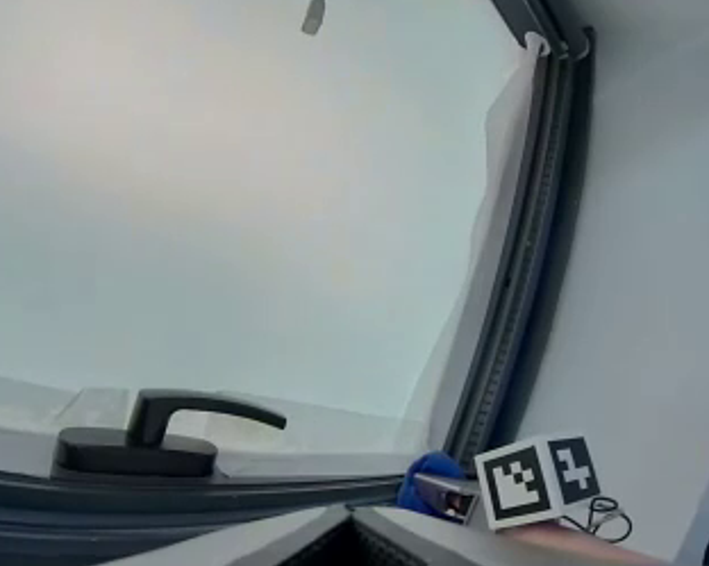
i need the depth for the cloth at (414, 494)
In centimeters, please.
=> 34.7 cm from the camera.
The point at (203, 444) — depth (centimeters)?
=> I'd say 24.4 cm.
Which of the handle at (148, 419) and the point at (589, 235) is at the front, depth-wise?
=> The handle at (148, 419) is closer to the camera.
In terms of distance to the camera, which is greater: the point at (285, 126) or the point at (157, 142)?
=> That would be the point at (285, 126).
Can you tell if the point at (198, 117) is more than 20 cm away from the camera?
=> yep
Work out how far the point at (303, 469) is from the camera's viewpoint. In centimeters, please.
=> About 30.5 cm from the camera.
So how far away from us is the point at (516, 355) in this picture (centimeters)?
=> Close to 44.4 cm.
